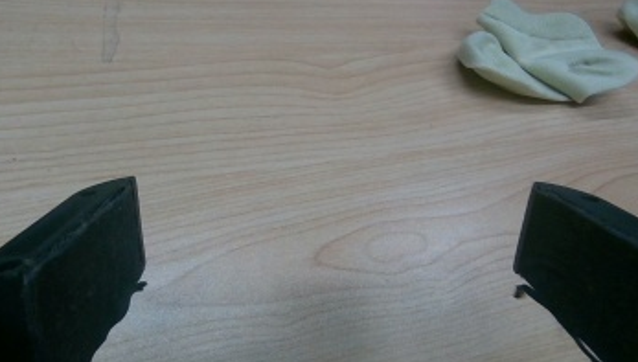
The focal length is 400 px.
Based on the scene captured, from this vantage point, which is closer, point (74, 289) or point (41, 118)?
point (74, 289)

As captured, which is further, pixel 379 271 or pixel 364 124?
pixel 364 124

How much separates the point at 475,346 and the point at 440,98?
0.448 feet

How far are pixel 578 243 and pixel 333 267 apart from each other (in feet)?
0.253

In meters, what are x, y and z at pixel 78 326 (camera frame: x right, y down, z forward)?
(-0.041, 0.025, 0.064)

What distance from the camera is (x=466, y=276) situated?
0.146 metres

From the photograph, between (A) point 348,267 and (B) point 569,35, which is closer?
(A) point 348,267

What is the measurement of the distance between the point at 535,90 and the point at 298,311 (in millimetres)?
187

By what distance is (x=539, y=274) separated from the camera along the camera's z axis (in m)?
0.090

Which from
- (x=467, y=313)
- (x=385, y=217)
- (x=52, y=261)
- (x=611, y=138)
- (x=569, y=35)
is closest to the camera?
(x=52, y=261)

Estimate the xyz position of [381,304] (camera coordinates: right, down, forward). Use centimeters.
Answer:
(2.0, 4.1, 13.3)

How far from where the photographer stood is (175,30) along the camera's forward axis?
0.233 metres

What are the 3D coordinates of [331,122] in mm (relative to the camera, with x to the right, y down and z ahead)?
(6, -29, 195)

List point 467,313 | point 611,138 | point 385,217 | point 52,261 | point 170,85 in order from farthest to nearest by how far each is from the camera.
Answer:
point 611,138 → point 170,85 → point 385,217 → point 467,313 → point 52,261

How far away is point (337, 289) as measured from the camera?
0.134 meters

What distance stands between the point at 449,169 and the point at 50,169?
168 millimetres

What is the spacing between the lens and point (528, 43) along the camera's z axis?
0.254 metres

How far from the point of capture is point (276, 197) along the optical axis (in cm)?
15.7

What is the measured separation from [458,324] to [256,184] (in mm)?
88

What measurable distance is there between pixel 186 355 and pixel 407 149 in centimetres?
12.8

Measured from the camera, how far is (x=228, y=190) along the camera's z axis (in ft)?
0.512

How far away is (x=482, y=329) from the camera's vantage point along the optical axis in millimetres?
133

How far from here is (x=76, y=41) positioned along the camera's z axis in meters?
0.211
